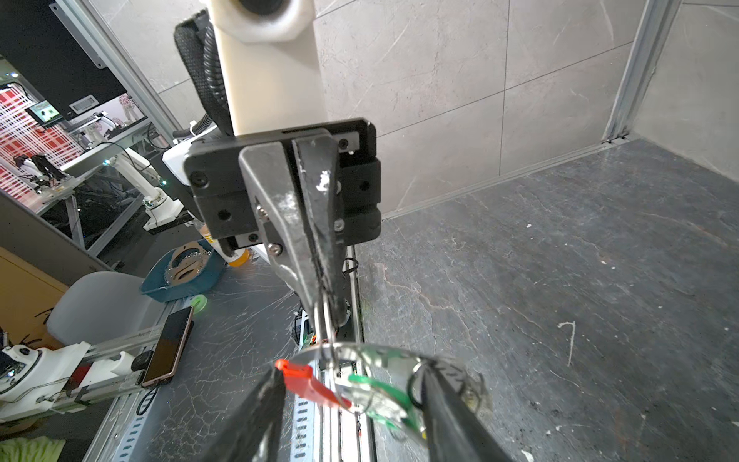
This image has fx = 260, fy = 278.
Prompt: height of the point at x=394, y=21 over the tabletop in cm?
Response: Measured up from the tabletop, the point at x=394, y=21 is at 37.2 cm.

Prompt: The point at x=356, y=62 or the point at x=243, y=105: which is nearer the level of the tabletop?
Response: The one that's lower is the point at x=356, y=62.

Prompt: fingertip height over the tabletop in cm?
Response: To bring its tips level with the tabletop, the hand must descend 35.7 cm.

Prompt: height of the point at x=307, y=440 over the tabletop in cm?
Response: Measured up from the tabletop, the point at x=307, y=440 is at 0.0 cm.

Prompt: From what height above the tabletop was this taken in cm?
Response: The camera is 45.3 cm above the tabletop.

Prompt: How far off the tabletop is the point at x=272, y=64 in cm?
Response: Measured up from the tabletop, the point at x=272, y=64 is at 43.8 cm.

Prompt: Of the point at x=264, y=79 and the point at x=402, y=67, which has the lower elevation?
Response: Of the point at x=264, y=79 and the point at x=402, y=67, the point at x=402, y=67 is lower.

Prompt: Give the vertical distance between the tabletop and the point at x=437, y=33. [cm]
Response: Measured up from the tabletop, the point at x=437, y=33 is at 32.6 cm.

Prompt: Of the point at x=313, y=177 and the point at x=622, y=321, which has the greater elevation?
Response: The one that's higher is the point at x=313, y=177.

